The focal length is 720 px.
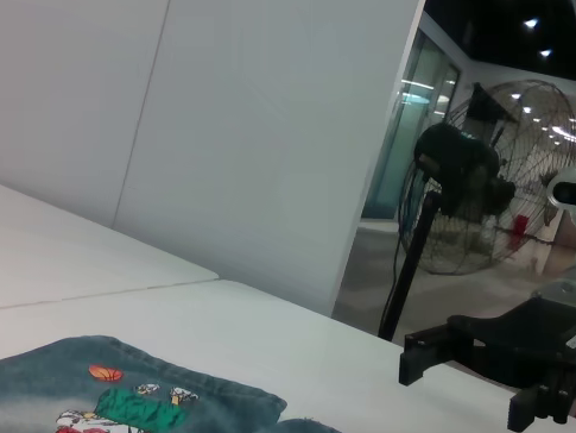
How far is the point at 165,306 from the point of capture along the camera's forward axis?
82.2 centimetres

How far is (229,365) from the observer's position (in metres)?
0.690

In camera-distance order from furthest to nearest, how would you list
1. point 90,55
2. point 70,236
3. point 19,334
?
1. point 90,55
2. point 70,236
3. point 19,334

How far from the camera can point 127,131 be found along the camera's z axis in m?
1.209

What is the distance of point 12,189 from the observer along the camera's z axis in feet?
4.084

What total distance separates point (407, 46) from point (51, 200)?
652 mm

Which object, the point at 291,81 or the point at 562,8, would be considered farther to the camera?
the point at 562,8

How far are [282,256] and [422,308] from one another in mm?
3429

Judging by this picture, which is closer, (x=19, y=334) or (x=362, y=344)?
(x=19, y=334)

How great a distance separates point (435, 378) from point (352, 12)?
0.546m

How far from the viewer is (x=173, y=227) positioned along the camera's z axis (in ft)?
3.814

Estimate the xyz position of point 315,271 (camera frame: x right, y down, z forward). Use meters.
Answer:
(0.040, 0.081, 1.062)

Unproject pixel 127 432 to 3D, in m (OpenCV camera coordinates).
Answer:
(-0.109, 0.147, 0.496)

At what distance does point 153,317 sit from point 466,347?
1.217ft

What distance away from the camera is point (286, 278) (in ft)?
3.537

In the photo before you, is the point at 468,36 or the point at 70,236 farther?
the point at 468,36

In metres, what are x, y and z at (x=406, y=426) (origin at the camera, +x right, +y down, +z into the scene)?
(0.106, 0.188, 0.656)

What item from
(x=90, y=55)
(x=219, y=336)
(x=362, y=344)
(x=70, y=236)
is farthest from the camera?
(x=90, y=55)

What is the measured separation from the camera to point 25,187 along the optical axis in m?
1.266

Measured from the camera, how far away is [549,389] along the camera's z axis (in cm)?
46.3

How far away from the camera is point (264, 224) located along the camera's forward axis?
1101 mm

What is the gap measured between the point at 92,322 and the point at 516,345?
40.5 cm

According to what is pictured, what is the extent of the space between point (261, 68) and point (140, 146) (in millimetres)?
246
